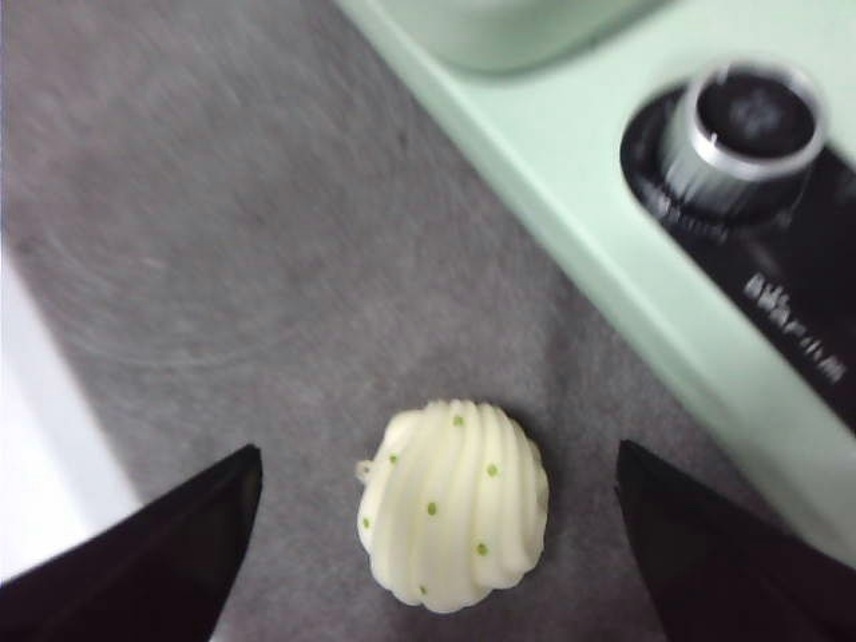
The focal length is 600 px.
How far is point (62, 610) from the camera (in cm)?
6.9
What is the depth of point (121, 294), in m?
0.22
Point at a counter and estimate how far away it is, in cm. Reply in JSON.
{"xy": [201, 240], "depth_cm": 22.1}
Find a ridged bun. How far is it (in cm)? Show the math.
Location: (455, 503)
Endpoints: (450, 400), (455, 611)
Size in the image = √((455 - 450)² + (611 - 400)²) = 211 px
Actual size ≈ 5.7 cm
Distance = focal length · actual size / size in the image = 600 · 5.7 / 211 = 16.2 cm
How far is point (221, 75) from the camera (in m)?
0.24
